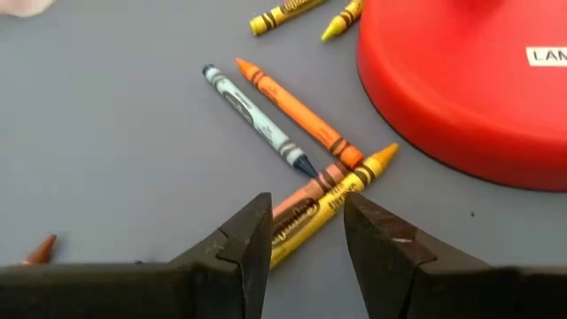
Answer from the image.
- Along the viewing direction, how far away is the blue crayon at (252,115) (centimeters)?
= 14.5
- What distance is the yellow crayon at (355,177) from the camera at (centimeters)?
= 12.2
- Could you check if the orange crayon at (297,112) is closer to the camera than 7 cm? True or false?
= False.
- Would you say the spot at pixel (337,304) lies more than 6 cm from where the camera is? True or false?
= True.
